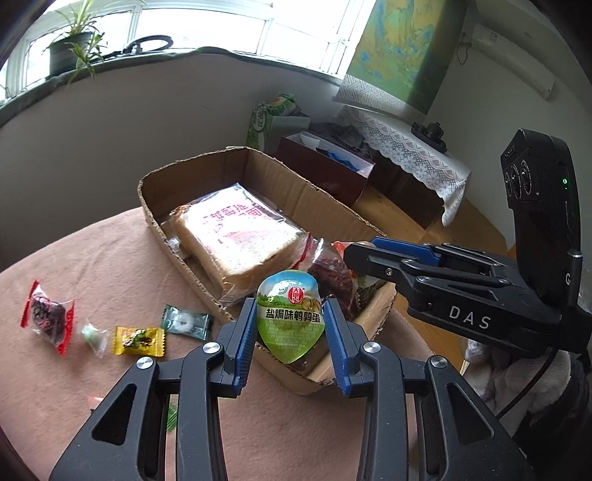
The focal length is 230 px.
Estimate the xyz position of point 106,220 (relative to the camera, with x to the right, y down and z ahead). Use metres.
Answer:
(-0.238, -0.033, 0.221)

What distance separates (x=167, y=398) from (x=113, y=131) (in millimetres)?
680

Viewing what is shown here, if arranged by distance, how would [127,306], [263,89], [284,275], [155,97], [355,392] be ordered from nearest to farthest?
[355,392], [284,275], [127,306], [155,97], [263,89]

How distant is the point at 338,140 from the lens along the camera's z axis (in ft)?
2.843

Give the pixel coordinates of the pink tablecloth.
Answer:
[93,259]

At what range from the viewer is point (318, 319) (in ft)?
0.381

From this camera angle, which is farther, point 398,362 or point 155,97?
point 155,97

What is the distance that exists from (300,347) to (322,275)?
11.0cm

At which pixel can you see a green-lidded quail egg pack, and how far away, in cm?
[290,314], 11.4 cm

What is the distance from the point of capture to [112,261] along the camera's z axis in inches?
7.51

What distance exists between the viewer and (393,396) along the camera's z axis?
5.2cm

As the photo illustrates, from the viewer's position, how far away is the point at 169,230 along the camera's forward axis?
209mm

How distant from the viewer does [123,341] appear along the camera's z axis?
0.455 feet

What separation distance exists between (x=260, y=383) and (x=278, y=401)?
0.022 m

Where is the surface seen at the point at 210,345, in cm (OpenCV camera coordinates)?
(-3.1, 3.8, 7.8)

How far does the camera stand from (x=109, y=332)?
0.145 meters

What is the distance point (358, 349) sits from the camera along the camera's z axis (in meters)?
0.079

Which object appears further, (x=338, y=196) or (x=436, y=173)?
(x=436, y=173)

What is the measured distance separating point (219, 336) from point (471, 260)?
0.547ft
